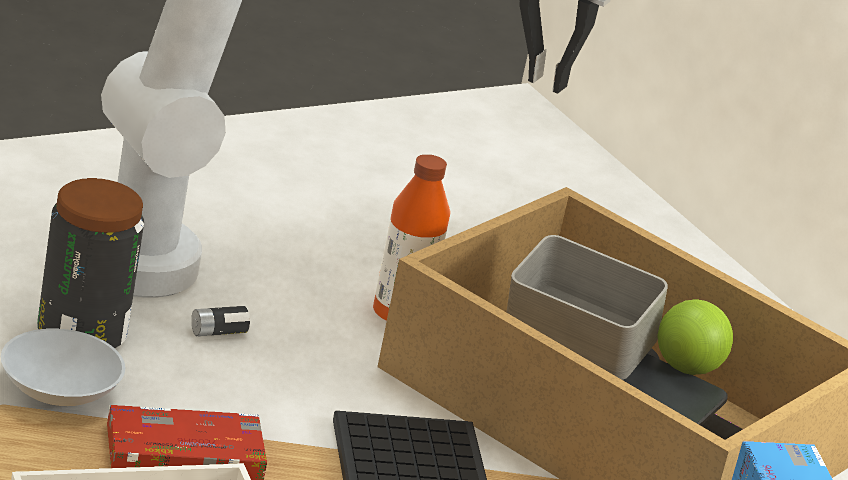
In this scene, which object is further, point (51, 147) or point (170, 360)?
point (51, 147)

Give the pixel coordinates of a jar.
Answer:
[92, 259]

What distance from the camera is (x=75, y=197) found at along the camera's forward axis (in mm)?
2502

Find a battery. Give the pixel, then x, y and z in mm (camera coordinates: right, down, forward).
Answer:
[220,321], at (-192, 77, 2605)

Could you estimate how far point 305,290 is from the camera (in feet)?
8.933

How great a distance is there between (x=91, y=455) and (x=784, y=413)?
61.2cm

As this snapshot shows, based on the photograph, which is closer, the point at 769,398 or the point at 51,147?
the point at 769,398

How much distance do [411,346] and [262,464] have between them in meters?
0.240

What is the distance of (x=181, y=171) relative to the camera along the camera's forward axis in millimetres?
2604

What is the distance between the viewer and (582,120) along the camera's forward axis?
3145 millimetres

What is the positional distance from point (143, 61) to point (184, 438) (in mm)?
400

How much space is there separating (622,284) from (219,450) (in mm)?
443

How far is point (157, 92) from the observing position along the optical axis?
8.443ft

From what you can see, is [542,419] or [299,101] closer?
[542,419]

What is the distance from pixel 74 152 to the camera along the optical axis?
2.884 meters

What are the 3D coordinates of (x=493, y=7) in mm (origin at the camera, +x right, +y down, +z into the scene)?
(124, -415, 4926)

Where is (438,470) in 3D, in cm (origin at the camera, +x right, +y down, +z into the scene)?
(1.3, 20.6, 246.2)

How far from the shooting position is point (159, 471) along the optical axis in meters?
2.341

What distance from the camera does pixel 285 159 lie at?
9.694 feet
